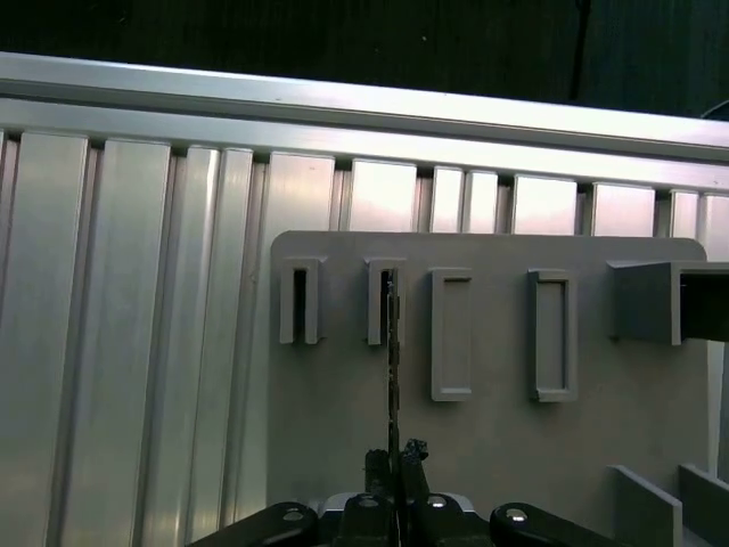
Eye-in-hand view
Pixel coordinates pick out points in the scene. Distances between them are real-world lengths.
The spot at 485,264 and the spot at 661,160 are 10.7 cm apart.
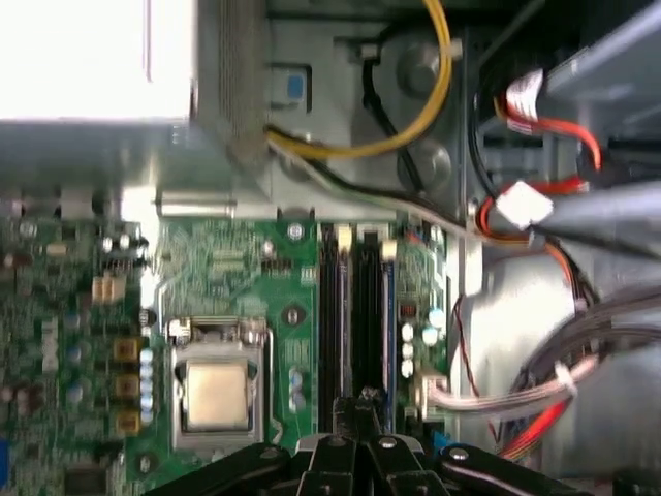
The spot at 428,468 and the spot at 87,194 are 17.7 cm apart.
